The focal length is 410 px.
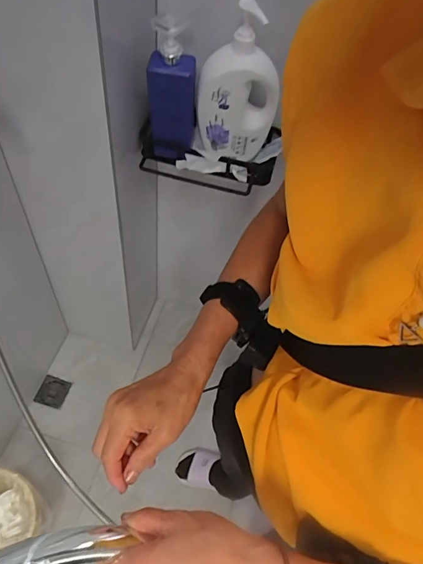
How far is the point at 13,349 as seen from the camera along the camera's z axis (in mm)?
1180

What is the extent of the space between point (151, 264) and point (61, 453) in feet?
2.11

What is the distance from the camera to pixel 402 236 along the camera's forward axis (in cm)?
18.4

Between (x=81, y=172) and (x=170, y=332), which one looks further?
(x=170, y=332)

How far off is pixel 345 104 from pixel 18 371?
1.25 m

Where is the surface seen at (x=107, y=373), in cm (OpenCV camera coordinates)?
(-36.2, 31.7, 139.9)

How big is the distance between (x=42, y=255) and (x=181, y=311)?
538 millimetres

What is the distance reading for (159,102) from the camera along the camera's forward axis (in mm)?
764

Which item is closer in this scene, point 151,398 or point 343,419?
point 343,419

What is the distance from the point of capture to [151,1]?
766mm

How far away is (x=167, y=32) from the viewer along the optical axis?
67.7 cm

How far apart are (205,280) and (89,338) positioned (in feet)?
1.44

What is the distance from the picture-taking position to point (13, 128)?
2.640 feet

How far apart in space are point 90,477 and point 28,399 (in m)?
0.33

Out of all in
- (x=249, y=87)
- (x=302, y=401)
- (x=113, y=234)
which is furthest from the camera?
(x=113, y=234)

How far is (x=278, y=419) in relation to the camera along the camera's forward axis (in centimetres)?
35.0

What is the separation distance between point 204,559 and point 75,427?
1129mm

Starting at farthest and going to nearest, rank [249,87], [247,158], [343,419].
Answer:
1. [247,158]
2. [249,87]
3. [343,419]

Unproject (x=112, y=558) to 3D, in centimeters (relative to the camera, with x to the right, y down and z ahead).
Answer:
(-7.6, 21.1, 30.4)

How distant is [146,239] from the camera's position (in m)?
1.24

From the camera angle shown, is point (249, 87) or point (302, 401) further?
point (249, 87)

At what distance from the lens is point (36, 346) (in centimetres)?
123.9

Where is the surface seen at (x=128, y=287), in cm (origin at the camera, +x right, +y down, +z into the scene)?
(-27.2, 1.9, 133.0)
